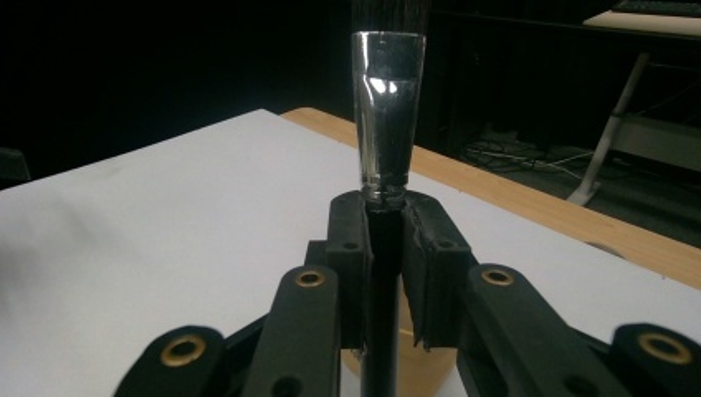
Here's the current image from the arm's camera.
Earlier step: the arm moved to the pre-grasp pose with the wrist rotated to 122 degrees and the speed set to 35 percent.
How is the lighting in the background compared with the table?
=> The background is very dark, while the table is much more brightly lit.
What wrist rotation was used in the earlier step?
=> 122 degrees
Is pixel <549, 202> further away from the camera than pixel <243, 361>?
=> yes
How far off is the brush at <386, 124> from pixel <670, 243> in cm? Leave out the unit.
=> 45.2
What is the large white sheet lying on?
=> The white sheet is lying on a wooden table.
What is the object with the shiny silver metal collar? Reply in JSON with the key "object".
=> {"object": "brush"}
